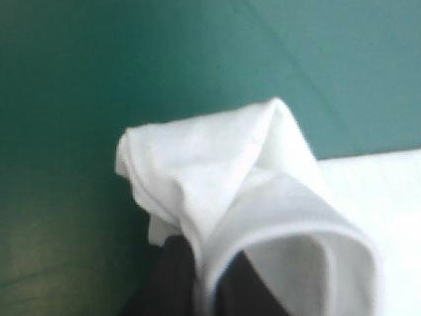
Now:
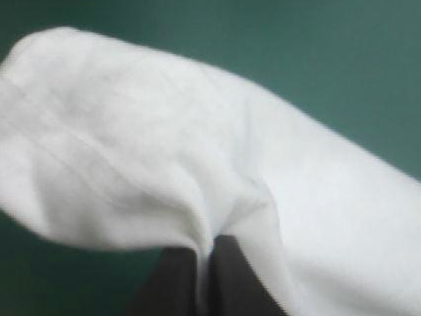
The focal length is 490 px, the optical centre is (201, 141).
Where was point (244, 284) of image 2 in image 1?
on the gripper
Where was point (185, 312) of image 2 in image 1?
on the gripper
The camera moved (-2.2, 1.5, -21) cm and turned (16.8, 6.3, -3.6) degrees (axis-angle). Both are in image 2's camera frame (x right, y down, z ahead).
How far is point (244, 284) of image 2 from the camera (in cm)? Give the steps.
Same point in image 1: it moves with the camera, so can't triangulate
Depth ≈ 9.1 cm
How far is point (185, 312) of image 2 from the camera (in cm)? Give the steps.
Same point in image 1: it moves with the camera, so can't triangulate
Depth ≈ 8.4 cm
